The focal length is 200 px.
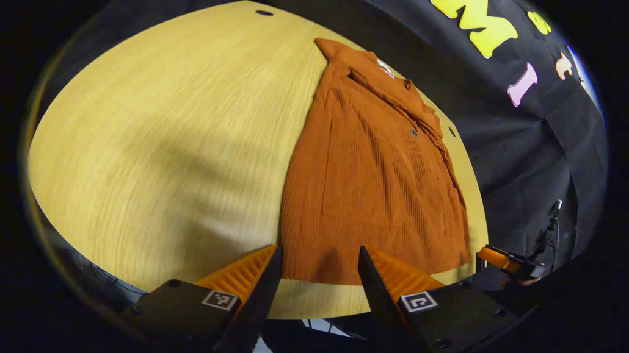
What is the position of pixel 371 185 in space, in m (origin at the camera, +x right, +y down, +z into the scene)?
(0.062, 0.012, 0.207)

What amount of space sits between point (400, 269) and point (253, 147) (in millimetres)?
154

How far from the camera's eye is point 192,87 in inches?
5.76

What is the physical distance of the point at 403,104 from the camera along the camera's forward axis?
1.131 feet

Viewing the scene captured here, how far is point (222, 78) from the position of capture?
0.561ft

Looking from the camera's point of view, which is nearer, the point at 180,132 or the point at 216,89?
the point at 180,132

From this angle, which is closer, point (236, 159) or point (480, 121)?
point (236, 159)

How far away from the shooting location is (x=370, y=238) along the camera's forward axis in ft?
0.58

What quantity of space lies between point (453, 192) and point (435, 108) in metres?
0.53

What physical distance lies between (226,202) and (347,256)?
113 millimetres

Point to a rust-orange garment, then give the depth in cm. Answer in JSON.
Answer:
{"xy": [370, 179], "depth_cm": 21.1}

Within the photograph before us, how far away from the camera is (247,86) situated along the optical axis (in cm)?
18.5

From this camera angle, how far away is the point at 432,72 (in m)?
0.54

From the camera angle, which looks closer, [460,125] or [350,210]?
[350,210]

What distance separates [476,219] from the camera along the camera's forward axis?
456mm

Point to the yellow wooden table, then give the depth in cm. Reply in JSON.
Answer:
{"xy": [168, 131], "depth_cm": 12.2}

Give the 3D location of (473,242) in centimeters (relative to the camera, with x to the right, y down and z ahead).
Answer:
(44.3, 21.9, 38.5)

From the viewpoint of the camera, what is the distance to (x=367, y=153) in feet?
0.74

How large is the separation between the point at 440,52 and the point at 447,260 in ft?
2.36
